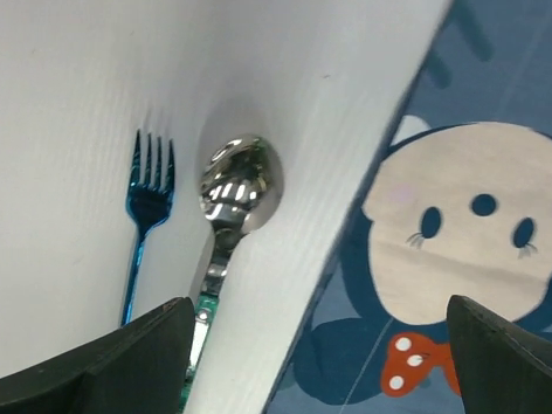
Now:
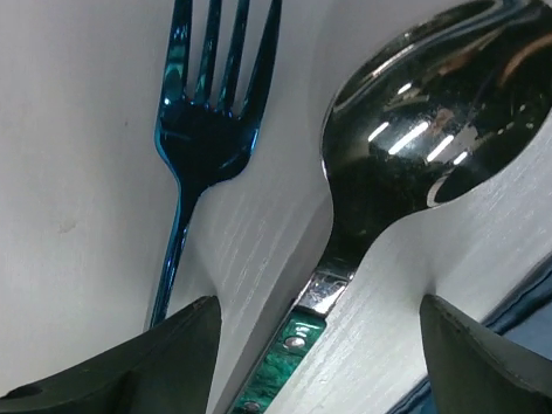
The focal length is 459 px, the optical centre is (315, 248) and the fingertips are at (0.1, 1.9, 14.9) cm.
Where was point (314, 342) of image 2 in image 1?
[214, 313]
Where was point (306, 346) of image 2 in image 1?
[210, 317]
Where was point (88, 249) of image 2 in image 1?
[86, 273]
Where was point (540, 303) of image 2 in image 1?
[329, 277]
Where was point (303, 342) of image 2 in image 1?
[208, 314]
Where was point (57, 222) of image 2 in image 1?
[71, 258]
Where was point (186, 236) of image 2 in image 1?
[141, 258]
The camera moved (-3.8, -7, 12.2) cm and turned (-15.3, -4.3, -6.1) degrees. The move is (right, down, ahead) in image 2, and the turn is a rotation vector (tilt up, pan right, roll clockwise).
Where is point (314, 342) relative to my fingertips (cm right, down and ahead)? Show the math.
Match in image 1: (214, 313)
Lens distortion: small
Without the rotation = (214, 313) rotated by (15.3, 4.3, 6.1) degrees = (250, 181)
Shift in y = 181 - 342 = -161 px
Pixels from centre = 181 - 248 = -67 px
Depth = (focal length * move down - pixels from centre * move ahead) / shift = (459 * (-7) - (-67) * 12.2) / (-161) = (-3213 - (-817.4)) / (-161) = -2395.6 / (-161) = 14.9 cm
Right of the camera = (x - centre x) * depth / focal length = (314 - 315) * 14.9 / 459 = 0.0 cm
Down from the camera = (y - centre y) * depth / focal length = (342 - 248) * 14.9 / 459 = 3.1 cm
Offset = (right, down, depth) - fingertips = (0.0, 3.1, 14.9) - (0.1, 1.9, 14.9) = (-0.1, 1.2, 0.0) cm
If I closed now, would that point be between the fingertips? yes
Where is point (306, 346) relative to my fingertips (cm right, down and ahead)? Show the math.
Match in image 1: (210, 317)
Lens distortion: small
Without the rotation = (210, 317) rotated by (15.3, 4.3, 6.1) degrees = (246, 184)
Shift in y = 184 - 346 = -162 px
Pixels from centre = 184 - 248 = -64 px
Depth = (focal length * move down - pixels from centre * move ahead) / shift = (459 * (-7) - (-64) * 12.2) / (-162) = (-3213 - (-780.8)) / (-162) = -2432.2 / (-162) = 15.0 cm
Right of the camera = (x - centre x) * depth / focal length = (306 - 315) * 15.0 / 459 = -0.3 cm
Down from the camera = (y - centre y) * depth / focal length = (346 - 248) * 15.0 / 459 = 3.2 cm
Offset = (right, down, depth) - fingertips = (-0.3, 3.2, 15.0) - (0.1, 1.9, 14.9) = (-0.4, 1.3, 0.1) cm
If I closed now, would that point be between the fingertips? yes
